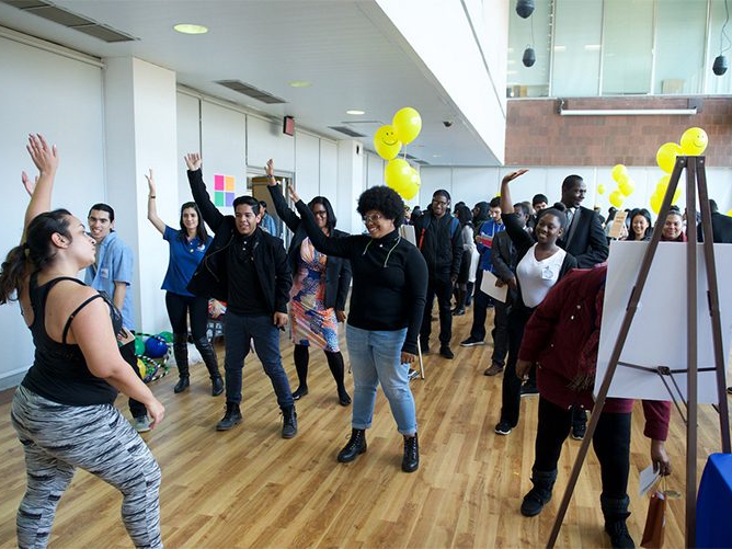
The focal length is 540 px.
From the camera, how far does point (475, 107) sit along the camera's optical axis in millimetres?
8416

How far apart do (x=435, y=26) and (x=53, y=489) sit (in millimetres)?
4787

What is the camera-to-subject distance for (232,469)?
328cm

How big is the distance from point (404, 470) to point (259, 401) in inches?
64.9

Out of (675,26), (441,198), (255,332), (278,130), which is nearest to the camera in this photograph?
(255,332)

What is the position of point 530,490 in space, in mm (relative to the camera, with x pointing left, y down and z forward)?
(-906, 1186, 2948)

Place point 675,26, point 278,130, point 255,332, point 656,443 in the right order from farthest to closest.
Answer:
point 675,26 → point 278,130 → point 255,332 → point 656,443

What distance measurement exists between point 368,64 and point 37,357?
161 inches

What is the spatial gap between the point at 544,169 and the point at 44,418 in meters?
16.3

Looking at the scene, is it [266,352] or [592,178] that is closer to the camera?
[266,352]

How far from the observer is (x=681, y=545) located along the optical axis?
2515mm

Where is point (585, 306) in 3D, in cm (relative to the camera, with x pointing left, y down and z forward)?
(-94, 14, 230)

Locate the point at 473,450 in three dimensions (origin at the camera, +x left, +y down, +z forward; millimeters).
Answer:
(-722, 1180, 3592)

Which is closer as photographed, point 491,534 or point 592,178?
point 491,534

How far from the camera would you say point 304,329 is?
14.2ft

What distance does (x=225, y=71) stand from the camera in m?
5.68

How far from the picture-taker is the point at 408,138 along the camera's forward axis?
5.11 meters

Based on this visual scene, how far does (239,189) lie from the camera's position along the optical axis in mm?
7753

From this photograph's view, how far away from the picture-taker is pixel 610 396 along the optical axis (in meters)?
2.11

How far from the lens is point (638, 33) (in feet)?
52.0

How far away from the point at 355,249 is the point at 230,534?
65.5 inches

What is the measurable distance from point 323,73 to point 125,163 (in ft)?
7.18

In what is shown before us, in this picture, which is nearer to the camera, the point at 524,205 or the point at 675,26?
the point at 524,205
